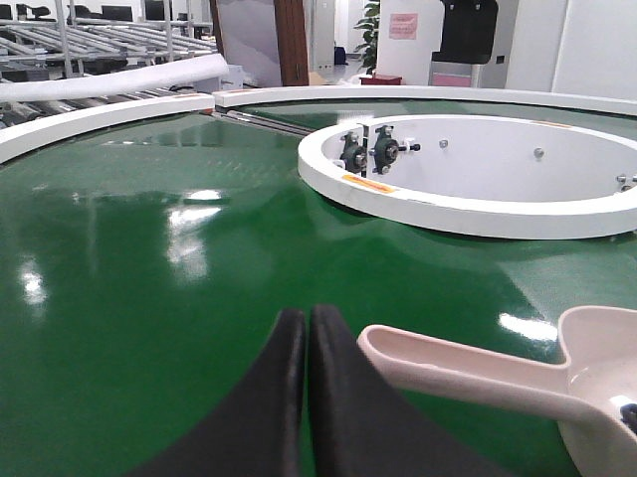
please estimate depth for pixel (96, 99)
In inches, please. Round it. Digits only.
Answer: 65
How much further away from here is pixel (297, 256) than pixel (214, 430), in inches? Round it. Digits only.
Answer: 18
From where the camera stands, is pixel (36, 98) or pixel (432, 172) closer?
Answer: pixel (432, 172)
